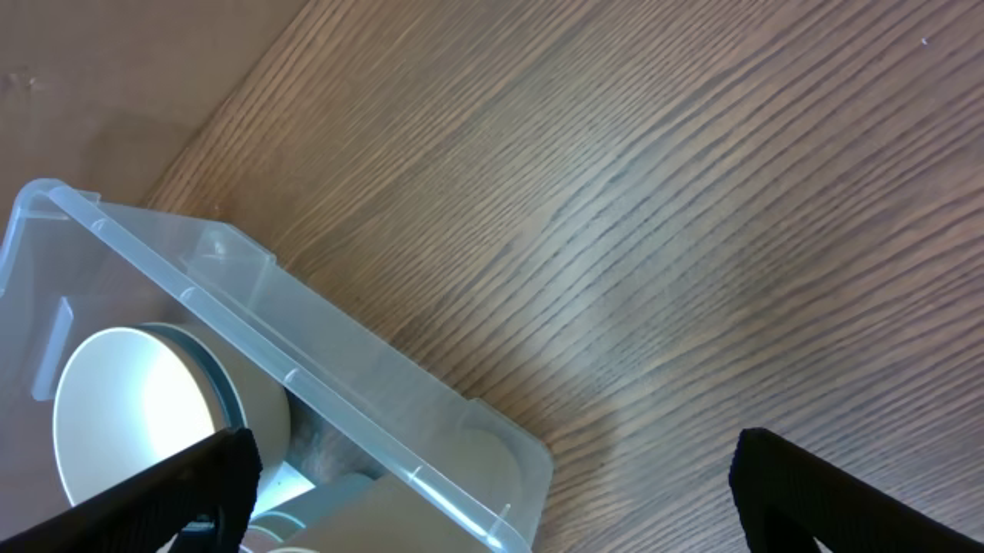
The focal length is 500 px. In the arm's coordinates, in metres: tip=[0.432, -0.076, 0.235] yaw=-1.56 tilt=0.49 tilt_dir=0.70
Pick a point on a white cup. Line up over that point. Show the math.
White cup: at (159, 384)
Going straight down, the gripper lands at: (610, 310)
Offset right in the image ≈ -0.328 m
Offset up in the image ≈ -0.067 m
Image right, in the arm's axes = (cos(yaw), sin(yaw)) = (cos(-1.56), sin(-1.56)) = (0.011, -1.000)
Image up, in the arm's axes = (-sin(yaw), cos(yaw)) = (1.000, 0.011)
Move = offset right × image right + offset up × image up = -0.328 × (0.011, -1.000) + (-0.067) × (1.000, 0.011) = (-0.071, 0.327) m
New position = tip + move = (0.432, -0.076) + (-0.071, 0.327) = (0.361, 0.251) m
Distance to move = √((-0.071)² + 0.327²) = 0.335 m
Lined up before the move (within 0.02 m)? 0.335 ≥ 0.02, so no
